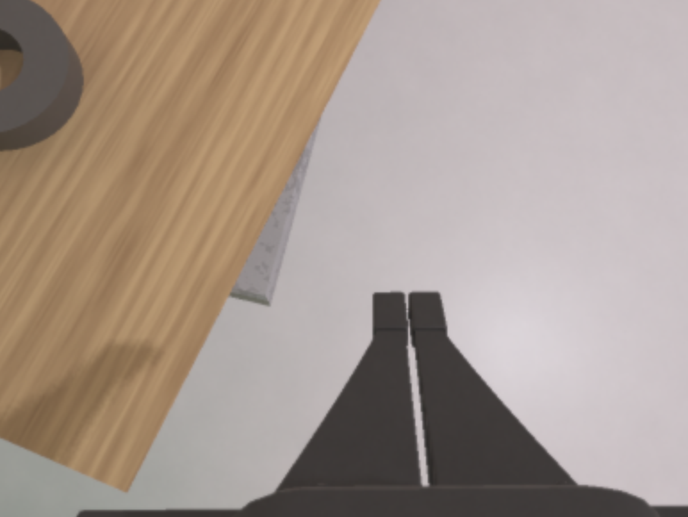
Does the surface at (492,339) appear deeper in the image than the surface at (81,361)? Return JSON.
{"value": true}

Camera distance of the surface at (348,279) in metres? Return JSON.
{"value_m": 0.943}

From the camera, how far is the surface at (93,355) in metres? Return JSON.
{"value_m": 0.259}

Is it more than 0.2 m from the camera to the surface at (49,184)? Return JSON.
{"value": true}

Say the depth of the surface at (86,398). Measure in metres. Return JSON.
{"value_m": 0.255}

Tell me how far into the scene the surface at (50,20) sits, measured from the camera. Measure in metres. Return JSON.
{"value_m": 0.266}

